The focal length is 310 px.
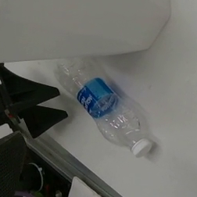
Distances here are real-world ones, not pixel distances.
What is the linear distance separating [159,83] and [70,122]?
0.225 metres

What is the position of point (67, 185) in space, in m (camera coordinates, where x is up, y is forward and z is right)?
(-0.181, 0.648, -0.064)

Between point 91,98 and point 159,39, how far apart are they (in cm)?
14.5

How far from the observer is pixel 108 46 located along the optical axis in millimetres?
416

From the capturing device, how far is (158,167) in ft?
1.607

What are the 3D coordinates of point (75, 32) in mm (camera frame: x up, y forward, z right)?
(72, 342, -25)

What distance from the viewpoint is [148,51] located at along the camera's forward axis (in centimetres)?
49.6

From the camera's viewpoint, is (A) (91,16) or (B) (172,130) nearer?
(A) (91,16)

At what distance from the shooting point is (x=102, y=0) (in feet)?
1.140

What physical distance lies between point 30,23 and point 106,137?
314 mm

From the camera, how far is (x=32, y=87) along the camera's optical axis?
52.5 centimetres

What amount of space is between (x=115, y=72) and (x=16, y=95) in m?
0.173

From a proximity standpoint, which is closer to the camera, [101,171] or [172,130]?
[172,130]

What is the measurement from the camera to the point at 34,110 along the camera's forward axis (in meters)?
0.601

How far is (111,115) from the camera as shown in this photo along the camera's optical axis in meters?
0.547

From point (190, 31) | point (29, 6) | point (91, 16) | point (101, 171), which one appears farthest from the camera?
point (101, 171)

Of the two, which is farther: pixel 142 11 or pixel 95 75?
pixel 95 75

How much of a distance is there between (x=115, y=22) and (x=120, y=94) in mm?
179

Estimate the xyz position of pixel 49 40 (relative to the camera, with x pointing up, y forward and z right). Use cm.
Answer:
(6.1, 32.9, -5.1)

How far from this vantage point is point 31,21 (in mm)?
289

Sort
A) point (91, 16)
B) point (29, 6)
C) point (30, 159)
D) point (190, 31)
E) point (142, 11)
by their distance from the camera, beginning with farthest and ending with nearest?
1. point (30, 159)
2. point (190, 31)
3. point (142, 11)
4. point (91, 16)
5. point (29, 6)

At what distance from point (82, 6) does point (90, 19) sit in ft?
0.070

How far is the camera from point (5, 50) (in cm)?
31.2
